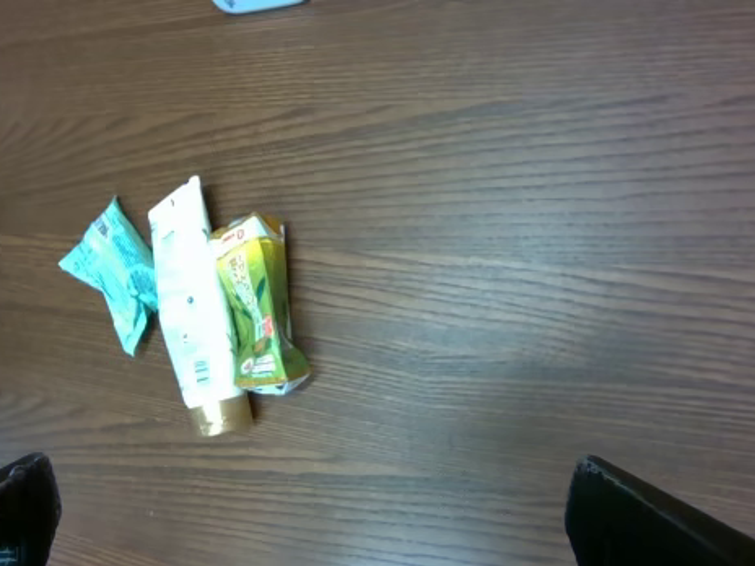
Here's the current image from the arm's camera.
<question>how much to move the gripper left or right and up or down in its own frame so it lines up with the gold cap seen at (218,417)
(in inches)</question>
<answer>left 2.8 inches; down 7.3 inches</answer>
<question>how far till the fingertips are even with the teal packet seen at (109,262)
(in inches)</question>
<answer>14.4 inches</answer>
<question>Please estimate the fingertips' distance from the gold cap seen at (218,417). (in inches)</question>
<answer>12.8 inches</answer>
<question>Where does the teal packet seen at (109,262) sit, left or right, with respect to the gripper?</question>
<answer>left</answer>
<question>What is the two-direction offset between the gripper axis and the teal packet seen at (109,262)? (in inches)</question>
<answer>left 7.1 inches; down 4.0 inches</answer>
